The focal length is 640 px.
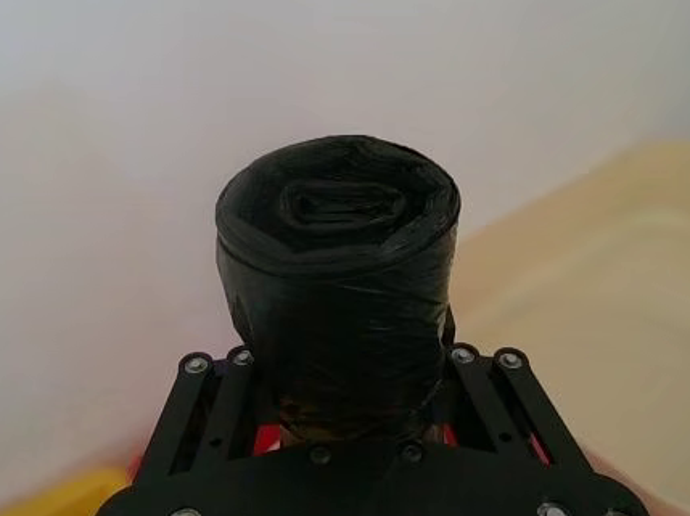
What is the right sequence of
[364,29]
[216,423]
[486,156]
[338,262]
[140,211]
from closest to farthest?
[338,262] → [216,423] → [140,211] → [364,29] → [486,156]

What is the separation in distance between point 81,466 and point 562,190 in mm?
437

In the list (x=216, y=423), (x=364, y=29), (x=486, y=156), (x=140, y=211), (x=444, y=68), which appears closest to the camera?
(x=216, y=423)

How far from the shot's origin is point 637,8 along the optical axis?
0.518 m

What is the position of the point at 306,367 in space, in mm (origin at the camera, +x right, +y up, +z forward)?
(-8, -24, 137)

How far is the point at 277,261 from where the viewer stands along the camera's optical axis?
0.121m

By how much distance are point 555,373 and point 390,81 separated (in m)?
0.263

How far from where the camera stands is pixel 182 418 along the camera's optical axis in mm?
140

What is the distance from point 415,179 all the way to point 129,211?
0.189m

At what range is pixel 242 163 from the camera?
32.1 centimetres

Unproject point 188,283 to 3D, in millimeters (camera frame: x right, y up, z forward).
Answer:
(-81, -13, 327)

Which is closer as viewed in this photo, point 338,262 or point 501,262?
point 338,262

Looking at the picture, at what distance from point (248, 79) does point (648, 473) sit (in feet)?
1.149

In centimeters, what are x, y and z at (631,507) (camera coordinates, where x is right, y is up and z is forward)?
(4.9, -4.3, 10.9)

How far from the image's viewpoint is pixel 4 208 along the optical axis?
0.809 ft

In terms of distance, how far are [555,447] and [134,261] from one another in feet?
0.731

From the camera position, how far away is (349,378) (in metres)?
0.136

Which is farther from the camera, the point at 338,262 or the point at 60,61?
the point at 60,61

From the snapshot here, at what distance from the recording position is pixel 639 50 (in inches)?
21.58

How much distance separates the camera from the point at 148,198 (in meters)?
0.291

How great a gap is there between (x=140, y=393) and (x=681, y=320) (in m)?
0.446

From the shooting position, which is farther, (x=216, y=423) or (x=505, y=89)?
(x=505, y=89)

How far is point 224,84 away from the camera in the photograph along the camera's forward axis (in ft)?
0.973
